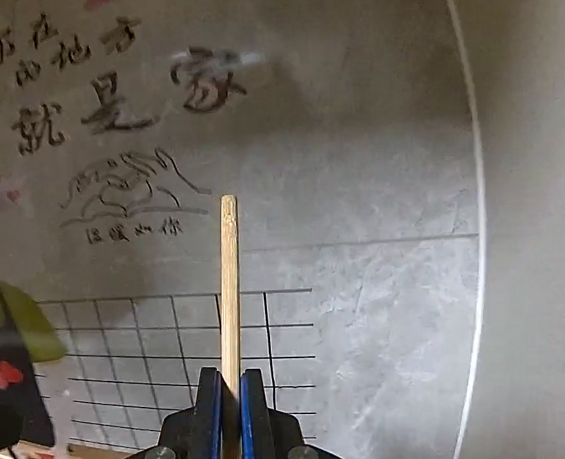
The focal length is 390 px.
z offset pixel x=51, y=368 from pixel x=330, y=158	6.5 centimeters
measured depth of pixel x=505, y=453	21.5 centimeters
range to pixel x=56, y=291	33.3 centimeters
distance between pixel x=250, y=350 and pixel x=487, y=104	27.4 centimeters
pixel x=250, y=350 z distance from camera	32.2 centimeters
